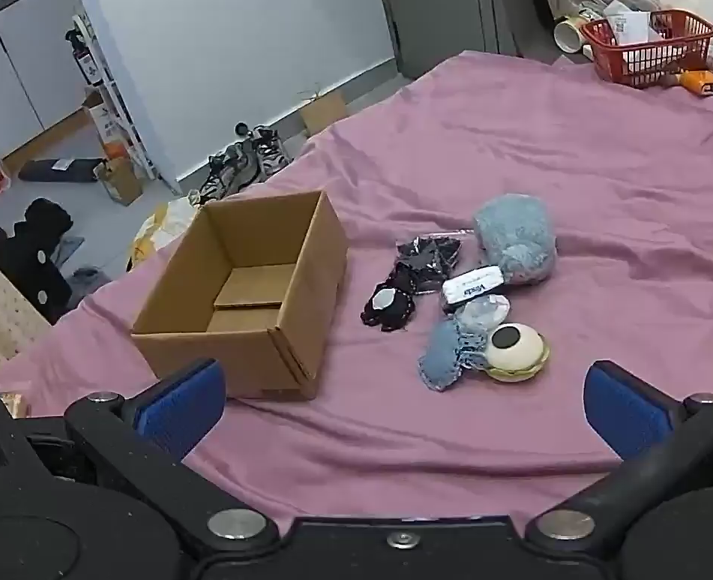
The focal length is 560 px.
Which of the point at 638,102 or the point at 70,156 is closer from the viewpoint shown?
the point at 638,102

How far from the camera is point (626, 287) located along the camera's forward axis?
46.0 cm

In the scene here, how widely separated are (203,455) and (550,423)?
0.29 metres

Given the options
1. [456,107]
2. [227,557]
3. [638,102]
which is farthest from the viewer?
[456,107]

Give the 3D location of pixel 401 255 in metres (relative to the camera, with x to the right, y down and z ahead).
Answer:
(0.046, -0.036, 0.575)

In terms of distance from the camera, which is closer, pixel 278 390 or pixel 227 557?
pixel 227 557

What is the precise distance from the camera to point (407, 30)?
1.75 metres

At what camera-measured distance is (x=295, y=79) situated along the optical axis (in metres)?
1.70

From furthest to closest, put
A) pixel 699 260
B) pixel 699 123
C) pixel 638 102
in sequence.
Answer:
pixel 638 102 → pixel 699 123 → pixel 699 260

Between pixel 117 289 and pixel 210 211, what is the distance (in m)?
0.19

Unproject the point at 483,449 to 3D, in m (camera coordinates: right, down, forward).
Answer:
(0.092, 0.120, 0.398)

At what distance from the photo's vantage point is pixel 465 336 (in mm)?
443

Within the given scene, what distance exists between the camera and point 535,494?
1.196 ft

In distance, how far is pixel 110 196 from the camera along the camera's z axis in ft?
5.86

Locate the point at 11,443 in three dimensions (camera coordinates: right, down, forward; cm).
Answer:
(-5.3, 2.4, 7.1)

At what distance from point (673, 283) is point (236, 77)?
1452mm

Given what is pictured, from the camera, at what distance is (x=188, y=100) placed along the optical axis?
4.987 ft

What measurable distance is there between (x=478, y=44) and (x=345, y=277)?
1.24 m

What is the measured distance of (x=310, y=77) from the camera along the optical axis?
1730mm

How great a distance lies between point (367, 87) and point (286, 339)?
1.61 m

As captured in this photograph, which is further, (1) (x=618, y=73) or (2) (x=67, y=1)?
(2) (x=67, y=1)

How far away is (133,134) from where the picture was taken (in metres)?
1.71

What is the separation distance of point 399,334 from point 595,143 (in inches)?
13.96
